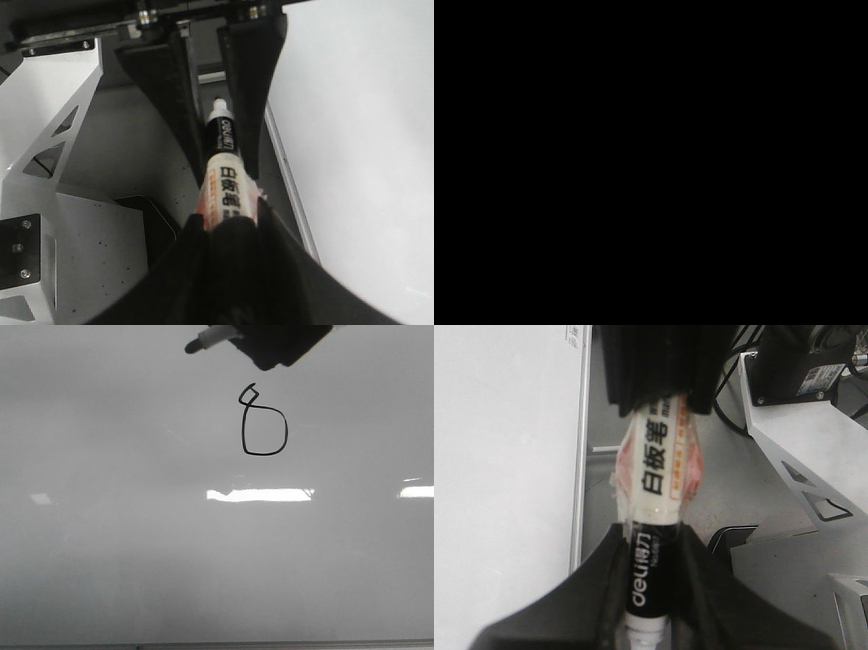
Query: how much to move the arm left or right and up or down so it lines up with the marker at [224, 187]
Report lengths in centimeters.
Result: 0.4 cm left / 1.3 cm up.
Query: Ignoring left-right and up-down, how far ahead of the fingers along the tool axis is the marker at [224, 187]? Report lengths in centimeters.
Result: 1.2 cm.
